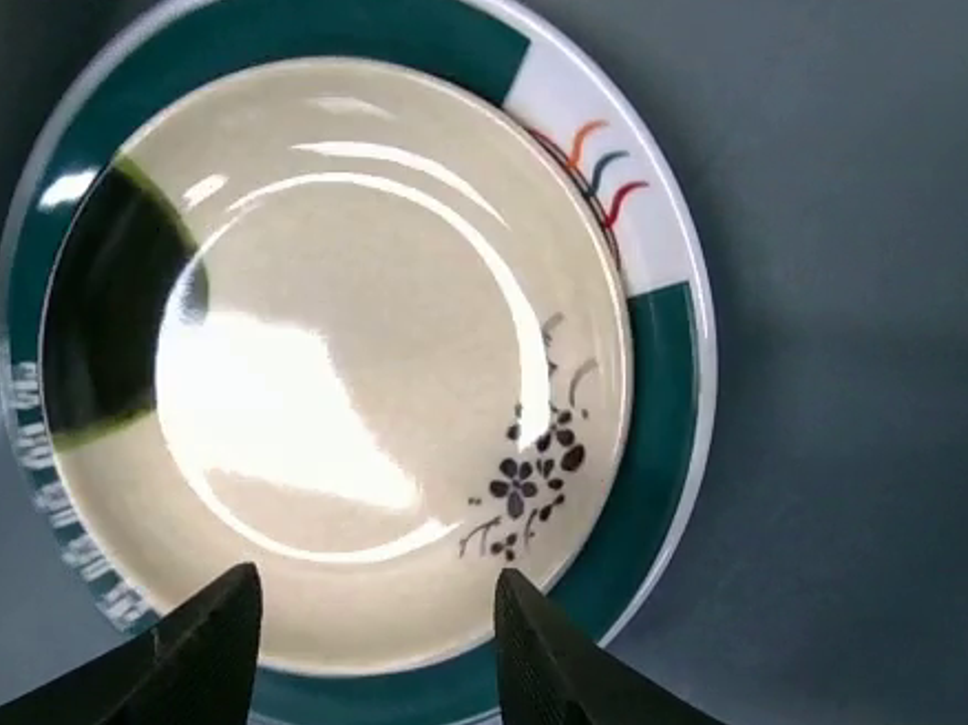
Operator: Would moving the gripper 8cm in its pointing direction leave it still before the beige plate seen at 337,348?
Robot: yes
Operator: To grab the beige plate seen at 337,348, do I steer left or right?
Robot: Left, no doubt.
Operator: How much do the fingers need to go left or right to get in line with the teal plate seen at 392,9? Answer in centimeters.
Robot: 0.1cm to the right, roughly.
